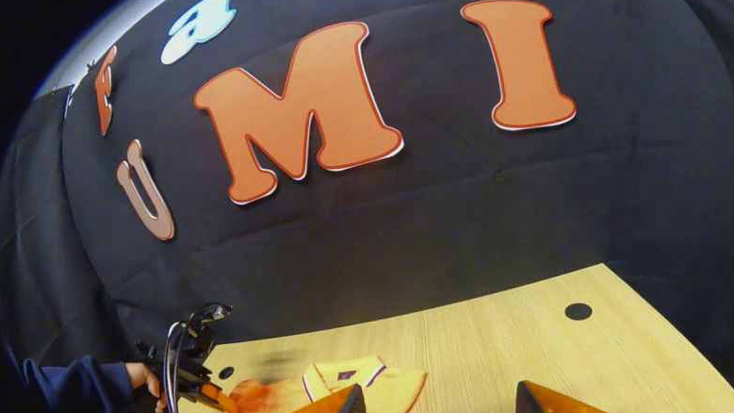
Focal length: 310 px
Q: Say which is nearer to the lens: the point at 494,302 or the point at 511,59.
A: the point at 511,59
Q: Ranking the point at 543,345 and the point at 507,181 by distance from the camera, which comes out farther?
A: the point at 507,181
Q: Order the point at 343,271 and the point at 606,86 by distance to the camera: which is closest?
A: the point at 606,86
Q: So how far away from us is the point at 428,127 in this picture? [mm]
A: 480 mm
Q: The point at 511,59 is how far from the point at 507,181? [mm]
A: 250 mm
